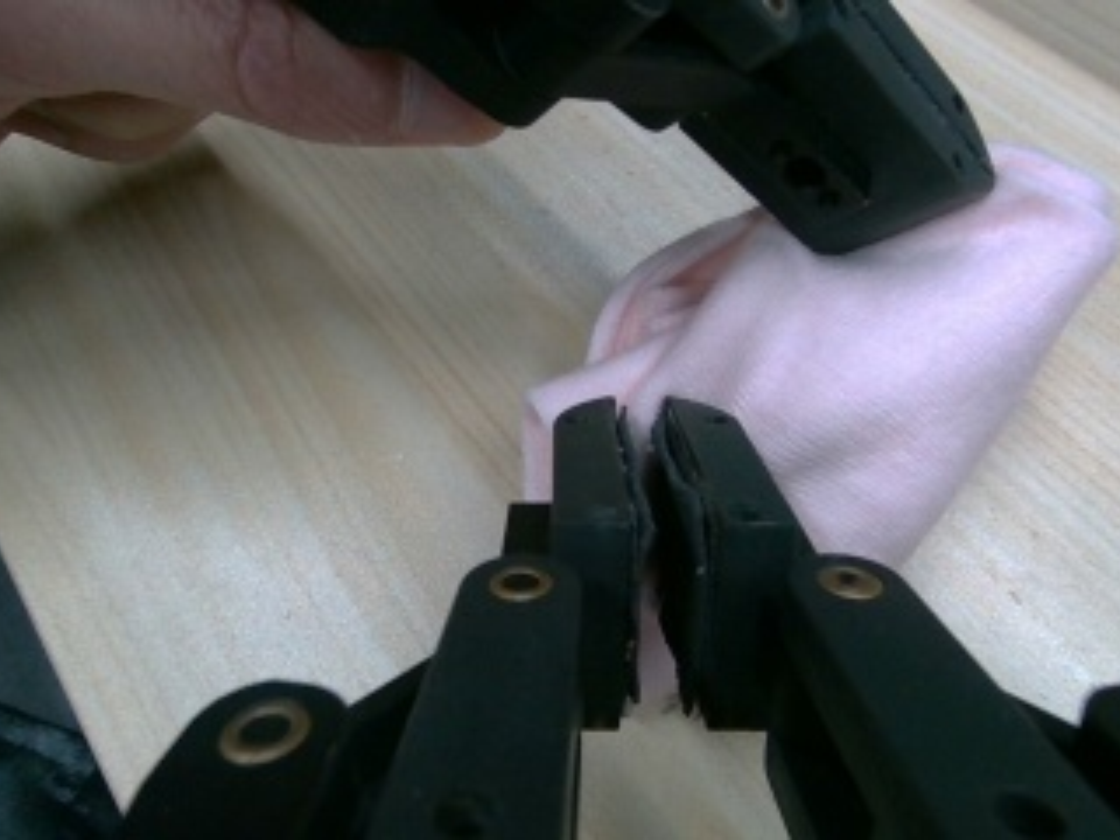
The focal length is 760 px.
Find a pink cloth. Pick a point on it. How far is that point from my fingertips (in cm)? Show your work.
Where the fingertips would meet: pixel (633, 463), depth: about 11.2 cm
Pink cloth: pixel (862, 351), depth: about 9.0 cm
Ahead = object depth - fingertip depth = 9.0 - 11.2 = -2.2 cm
Right of the fingertips: about 2.5 cm
Down from the fingertips: about -1.5 cm
Distance = sqrt(ahead^2 + right^2 + down^2) = sqrt((-2.2)^2 + 2.5^2 + (-1.5)^2) = 3.7 cm
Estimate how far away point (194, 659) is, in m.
0.118
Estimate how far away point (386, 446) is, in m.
0.131
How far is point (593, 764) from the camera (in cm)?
10.9
